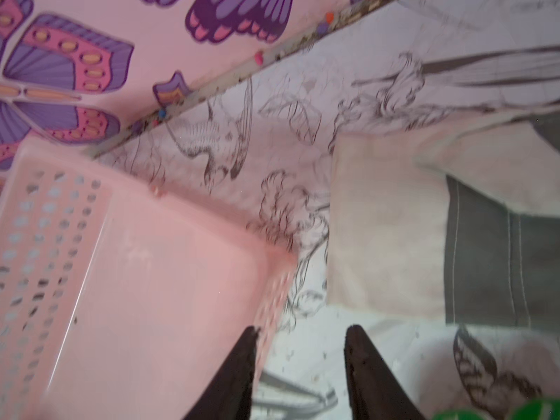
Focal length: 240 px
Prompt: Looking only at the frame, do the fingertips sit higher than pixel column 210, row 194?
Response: no

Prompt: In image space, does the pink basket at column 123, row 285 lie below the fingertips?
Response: no

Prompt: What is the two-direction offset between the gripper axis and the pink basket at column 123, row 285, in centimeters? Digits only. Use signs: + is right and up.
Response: -19.8, -9.9

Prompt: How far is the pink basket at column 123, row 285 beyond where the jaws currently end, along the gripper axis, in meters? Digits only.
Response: 0.131

